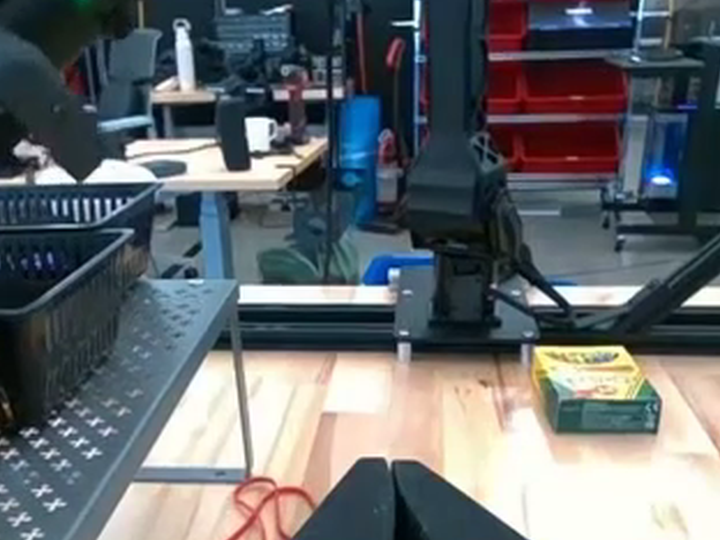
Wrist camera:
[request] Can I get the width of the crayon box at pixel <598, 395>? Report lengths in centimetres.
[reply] 8.0 cm
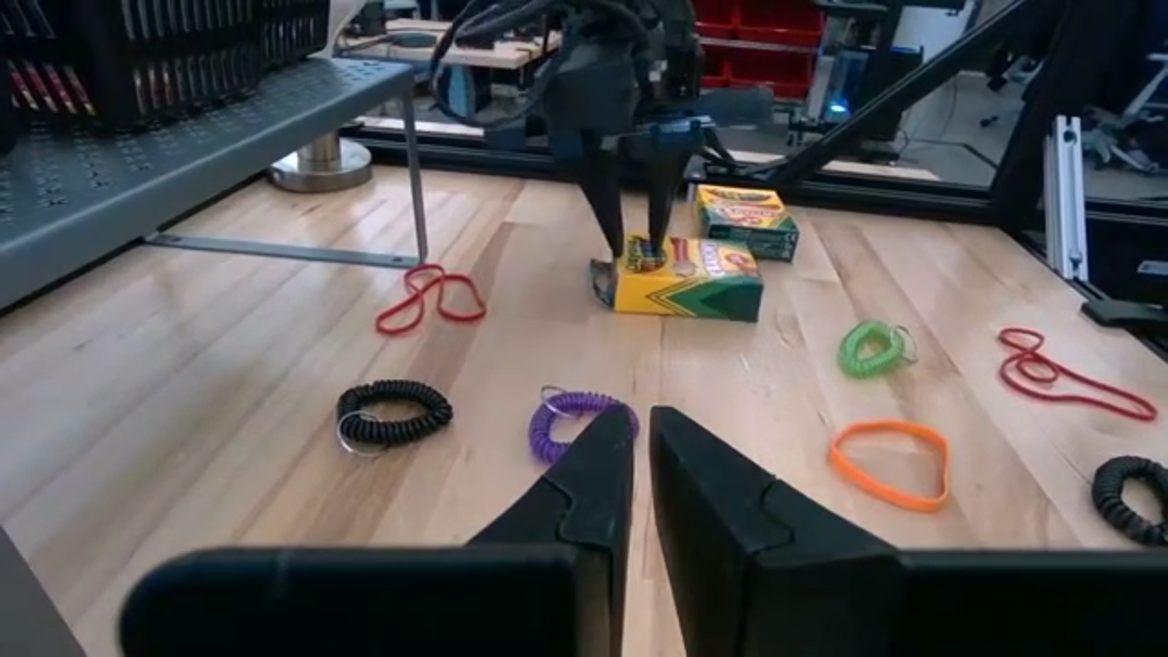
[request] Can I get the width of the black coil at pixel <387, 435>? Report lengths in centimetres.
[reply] 5.4 cm
